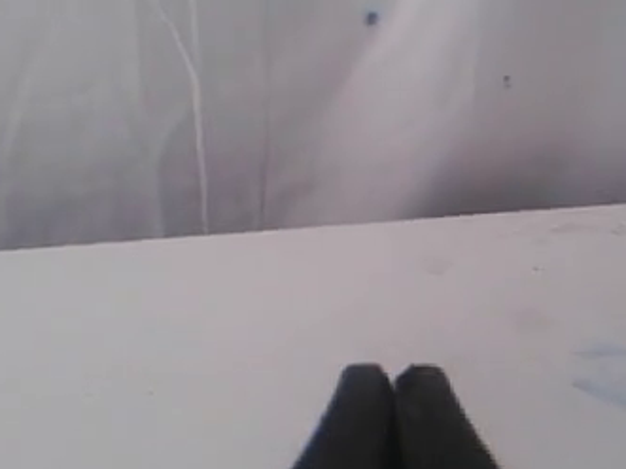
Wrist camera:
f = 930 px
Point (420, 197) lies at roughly 0.80 meters from the camera.
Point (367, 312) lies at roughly 0.66 meters from the camera.
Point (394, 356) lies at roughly 0.62 meters from the camera.
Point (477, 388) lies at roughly 0.60 meters from the camera.
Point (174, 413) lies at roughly 0.59 meters from the camera.
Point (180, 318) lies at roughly 0.66 meters from the camera.
